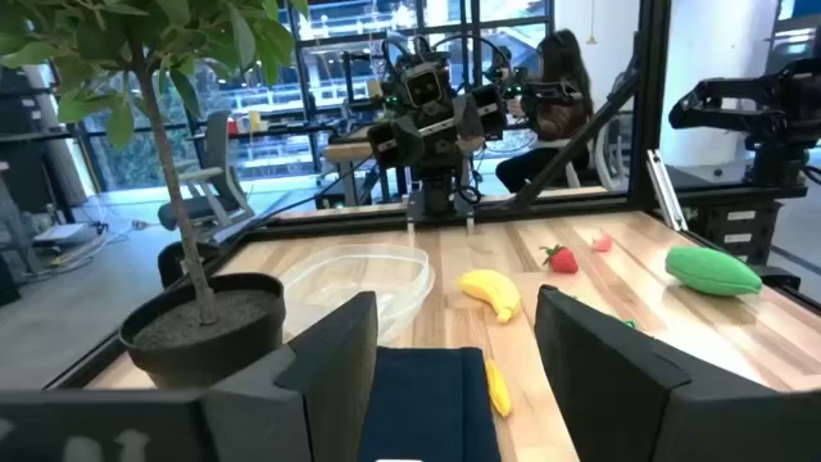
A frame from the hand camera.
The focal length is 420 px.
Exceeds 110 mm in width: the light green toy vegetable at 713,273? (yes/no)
No.
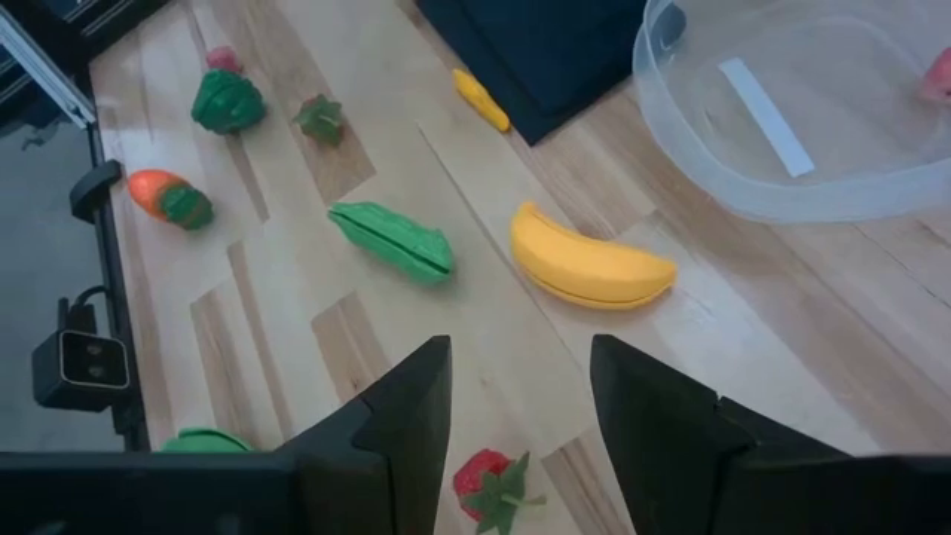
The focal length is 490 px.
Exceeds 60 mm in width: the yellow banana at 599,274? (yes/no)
No.
